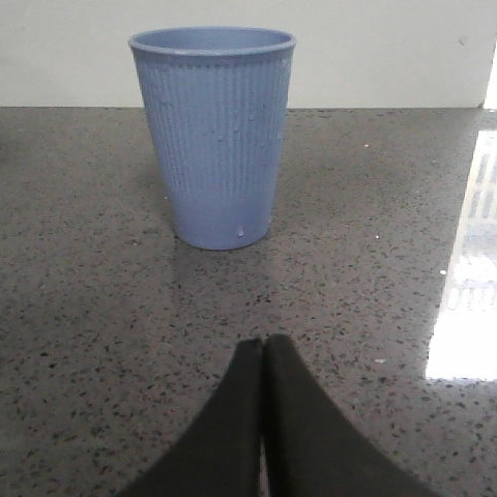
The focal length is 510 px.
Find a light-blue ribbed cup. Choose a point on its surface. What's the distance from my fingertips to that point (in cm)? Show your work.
Where the fingertips would meet: pixel (269, 375), depth ≈ 11.7 cm
Light-blue ribbed cup: pixel (213, 135), depth ≈ 23.9 cm
Forward = object depth - fingertip depth = 23.9 - 11.7 = 12.2 cm
Right of the fingertips ≈ -2.6 cm
Down from the fingertips ≈ -8.0 cm
Distance = √(forward² + right² + down²) = √(12.2² + (-2.6)² + (-8.0)²) = 14.8 cm
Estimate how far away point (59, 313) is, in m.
0.232
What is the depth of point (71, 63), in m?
0.517
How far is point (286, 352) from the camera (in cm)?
10.4
